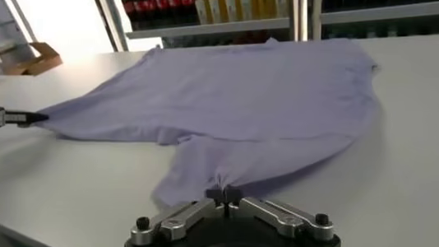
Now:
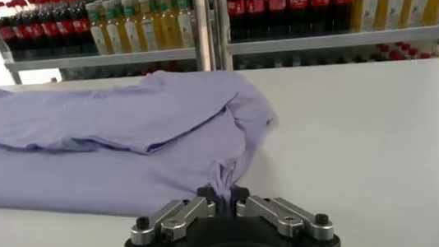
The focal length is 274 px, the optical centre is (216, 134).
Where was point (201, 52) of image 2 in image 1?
[294, 21]
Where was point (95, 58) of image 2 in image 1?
[196, 28]
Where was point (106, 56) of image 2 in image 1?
[206, 26]
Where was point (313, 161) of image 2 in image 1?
[395, 108]
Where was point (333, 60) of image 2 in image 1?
[435, 29]
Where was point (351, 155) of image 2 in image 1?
[428, 105]
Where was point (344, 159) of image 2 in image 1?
[422, 107]
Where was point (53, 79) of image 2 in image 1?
[158, 46]
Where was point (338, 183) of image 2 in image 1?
[412, 121]
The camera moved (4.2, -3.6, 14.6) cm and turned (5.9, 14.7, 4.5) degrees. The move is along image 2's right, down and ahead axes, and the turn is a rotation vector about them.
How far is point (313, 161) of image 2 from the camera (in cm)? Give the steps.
In image 1: (395, 108)
Lens distortion: small
With the camera's turn undone = (395, 108) rotated by (-5.9, -14.7, -4.5) degrees = (306, 128)
Disparity in y = 128 - 161 = -33 px
Pixels from centre = 128 - 134 = -6 px
Depth = (focal length * move down - pixels from centre * move ahead) / disparity = (274 * (-3.6) - (-6) * 14.6) / (-33) = (-986.4 - (-87.6)) / (-33) = -898.8 / (-33) = 27.2 cm
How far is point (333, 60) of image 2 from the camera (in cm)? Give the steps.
In image 1: (435, 29)
Lens distortion: small
With the camera's turn undone = (435, 29) rotated by (-5.9, -14.7, -4.5) degrees = (327, 61)
Disparity in x = 327 - 333 = -6 px, too small to triangulate
Estimated depth ~ 114.4 cm
